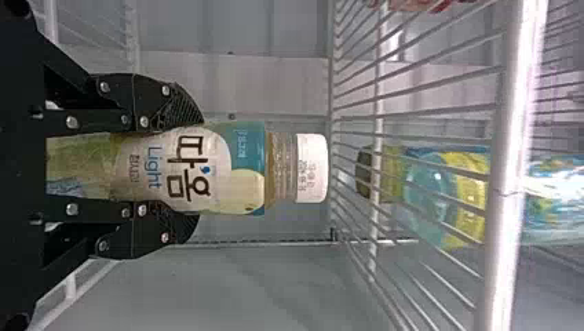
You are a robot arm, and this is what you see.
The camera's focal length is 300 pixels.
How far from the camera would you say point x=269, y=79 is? About 0.438 m from the camera.
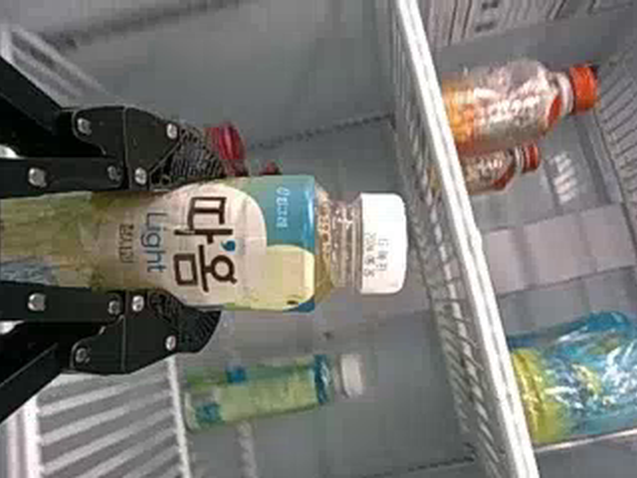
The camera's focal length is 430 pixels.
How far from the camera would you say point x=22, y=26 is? About 0.345 m from the camera.
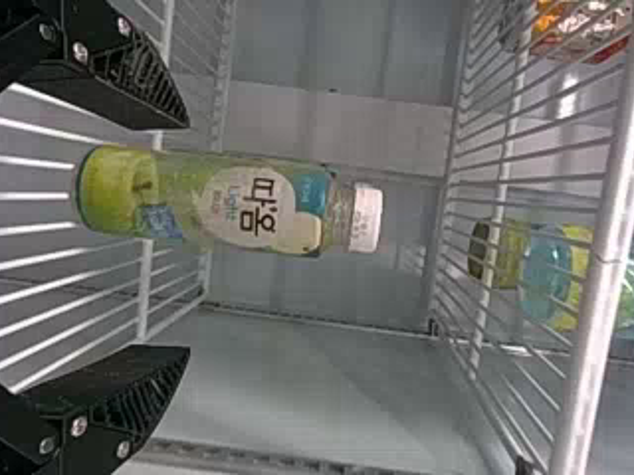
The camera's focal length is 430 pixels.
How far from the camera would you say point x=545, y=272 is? About 0.248 m from the camera.
